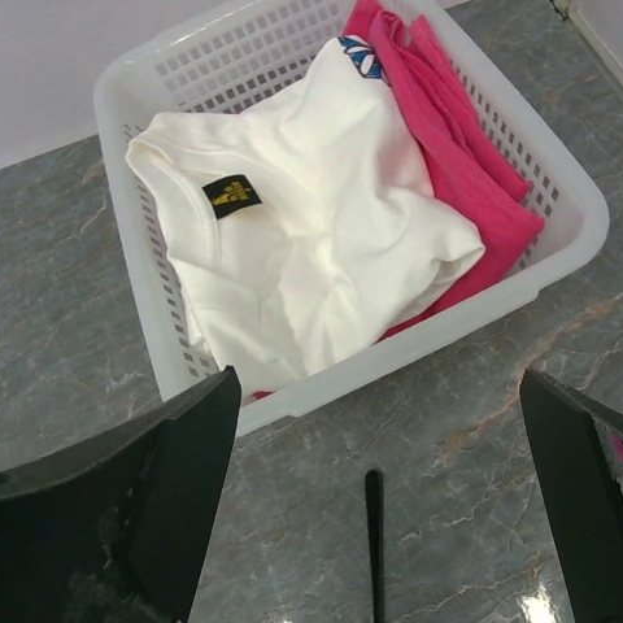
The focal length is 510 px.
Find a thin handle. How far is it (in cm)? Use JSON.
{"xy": [371, 479], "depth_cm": 33.6}
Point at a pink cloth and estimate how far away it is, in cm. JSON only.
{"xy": [473, 178], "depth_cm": 31.4}
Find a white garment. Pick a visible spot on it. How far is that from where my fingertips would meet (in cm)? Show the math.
Where the fingertips would meet: at (379, 383), depth ~ 14.9 cm
White garment: at (297, 279), depth ~ 33.4 cm
Ahead = object depth - fingertip depth = 33.4 - 14.9 = 18.5 cm
Right of the fingertips ~ -5.6 cm
Down from the fingertips ~ -4.3 cm
Total distance = sqrt(ahead**2 + right**2 + down**2) = sqrt(18.5**2 + (-5.6)**2 + (-4.3)**2) = 19.8 cm
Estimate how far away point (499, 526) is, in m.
0.311
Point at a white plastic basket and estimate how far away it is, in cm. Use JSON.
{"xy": [239, 52], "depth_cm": 43.6}
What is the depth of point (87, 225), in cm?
48.6
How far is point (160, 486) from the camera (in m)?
0.098
